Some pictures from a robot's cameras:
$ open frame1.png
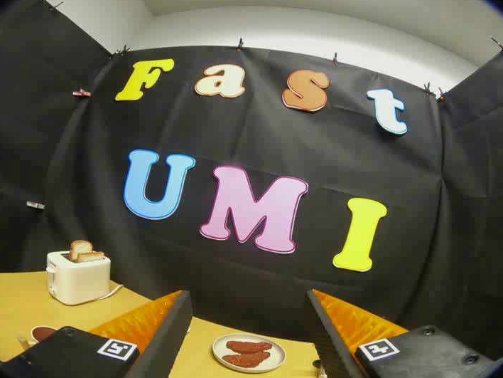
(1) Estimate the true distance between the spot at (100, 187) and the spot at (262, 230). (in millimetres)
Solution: 775
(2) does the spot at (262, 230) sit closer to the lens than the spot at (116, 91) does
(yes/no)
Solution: yes
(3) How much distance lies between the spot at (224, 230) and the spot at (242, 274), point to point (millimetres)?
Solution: 188
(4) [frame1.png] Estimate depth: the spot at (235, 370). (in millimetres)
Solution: 371
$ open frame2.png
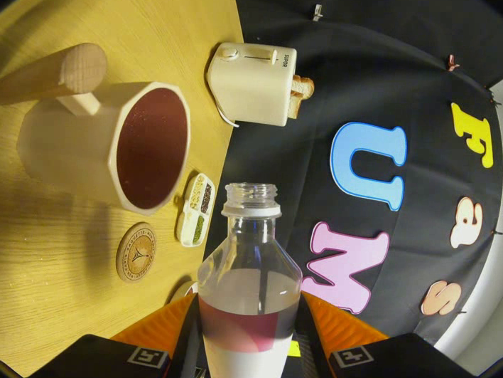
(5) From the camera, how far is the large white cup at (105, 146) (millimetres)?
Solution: 80
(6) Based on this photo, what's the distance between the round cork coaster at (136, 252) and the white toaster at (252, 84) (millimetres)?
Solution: 365
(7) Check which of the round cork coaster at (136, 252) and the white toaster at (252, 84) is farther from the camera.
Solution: white toaster
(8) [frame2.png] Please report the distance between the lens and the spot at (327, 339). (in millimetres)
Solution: 79
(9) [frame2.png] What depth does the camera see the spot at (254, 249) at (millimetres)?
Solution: 112
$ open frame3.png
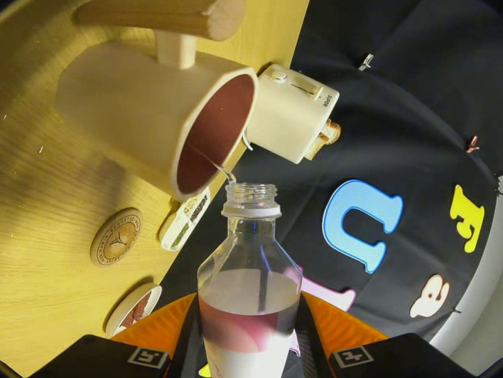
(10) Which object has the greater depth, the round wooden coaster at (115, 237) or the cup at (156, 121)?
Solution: round wooden coaster
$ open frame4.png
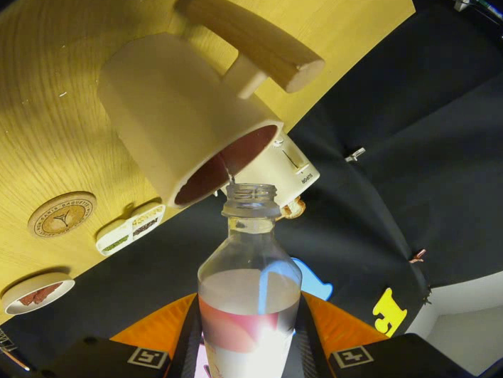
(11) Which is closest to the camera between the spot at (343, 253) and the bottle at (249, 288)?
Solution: bottle at (249, 288)
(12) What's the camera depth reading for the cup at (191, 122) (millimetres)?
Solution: 91
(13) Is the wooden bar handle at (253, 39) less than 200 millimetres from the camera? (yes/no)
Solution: yes
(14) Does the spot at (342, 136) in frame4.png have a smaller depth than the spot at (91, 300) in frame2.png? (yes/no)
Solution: no
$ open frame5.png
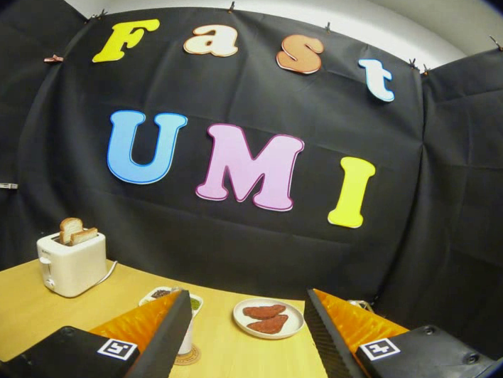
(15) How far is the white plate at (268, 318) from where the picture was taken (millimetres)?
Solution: 530
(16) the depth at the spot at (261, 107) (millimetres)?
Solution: 792
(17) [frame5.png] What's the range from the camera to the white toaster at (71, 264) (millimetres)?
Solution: 428
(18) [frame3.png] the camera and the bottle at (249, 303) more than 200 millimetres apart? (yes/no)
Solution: no
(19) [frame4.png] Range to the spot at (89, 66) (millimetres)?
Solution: 101
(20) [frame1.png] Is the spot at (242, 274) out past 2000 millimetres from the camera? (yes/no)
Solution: no
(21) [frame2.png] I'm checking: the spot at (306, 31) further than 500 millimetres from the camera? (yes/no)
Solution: yes
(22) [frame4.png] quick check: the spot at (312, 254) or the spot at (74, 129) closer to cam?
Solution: spot at (74, 129)
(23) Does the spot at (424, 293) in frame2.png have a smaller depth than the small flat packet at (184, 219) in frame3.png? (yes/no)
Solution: no
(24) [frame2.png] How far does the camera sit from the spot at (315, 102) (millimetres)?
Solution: 761
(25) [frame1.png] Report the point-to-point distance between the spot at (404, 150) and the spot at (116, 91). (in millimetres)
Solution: 1448
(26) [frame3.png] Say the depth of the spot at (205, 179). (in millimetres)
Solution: 133
